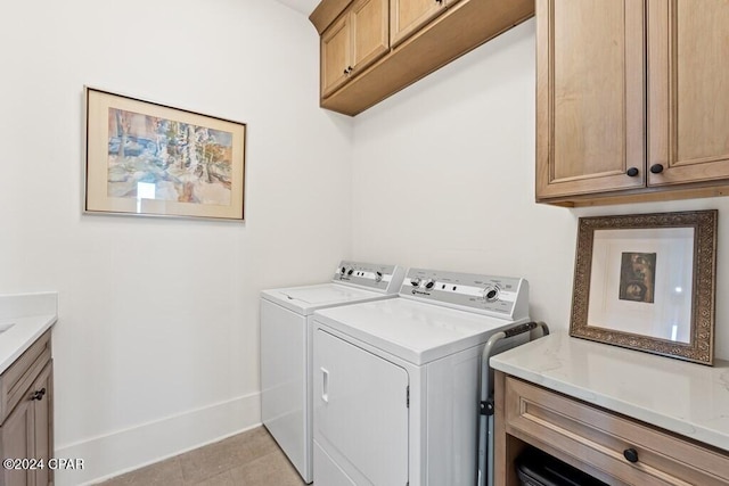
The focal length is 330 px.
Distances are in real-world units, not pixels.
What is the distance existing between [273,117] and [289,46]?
0.54m

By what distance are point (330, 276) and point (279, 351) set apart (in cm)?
79

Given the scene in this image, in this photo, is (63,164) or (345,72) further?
(345,72)

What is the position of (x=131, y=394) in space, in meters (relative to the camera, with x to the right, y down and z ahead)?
(-1.27, 0.83, 1.78)

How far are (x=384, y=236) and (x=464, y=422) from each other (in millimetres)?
1389

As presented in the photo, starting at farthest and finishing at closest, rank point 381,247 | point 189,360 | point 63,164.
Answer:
point 381,247 > point 189,360 > point 63,164

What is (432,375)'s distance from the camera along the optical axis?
1.06 m

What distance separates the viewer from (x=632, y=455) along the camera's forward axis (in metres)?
0.79

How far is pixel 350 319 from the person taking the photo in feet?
4.67

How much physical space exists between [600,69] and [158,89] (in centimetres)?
210

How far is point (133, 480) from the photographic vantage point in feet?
5.50

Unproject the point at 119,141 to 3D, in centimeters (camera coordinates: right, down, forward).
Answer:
(-129, -53, 171)

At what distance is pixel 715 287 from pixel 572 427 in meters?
0.68

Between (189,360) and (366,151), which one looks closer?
(189,360)

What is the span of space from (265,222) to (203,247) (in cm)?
42

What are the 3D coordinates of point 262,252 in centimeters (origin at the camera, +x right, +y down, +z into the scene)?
(-69, 6, 221)

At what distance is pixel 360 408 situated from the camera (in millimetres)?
1261

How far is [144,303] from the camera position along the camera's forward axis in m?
1.81

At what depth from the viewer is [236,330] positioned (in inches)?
82.9

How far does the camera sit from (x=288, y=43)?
230 cm

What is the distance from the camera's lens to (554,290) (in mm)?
1473

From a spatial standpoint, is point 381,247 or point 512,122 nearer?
point 512,122

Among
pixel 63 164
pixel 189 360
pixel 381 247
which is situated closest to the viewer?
pixel 63 164
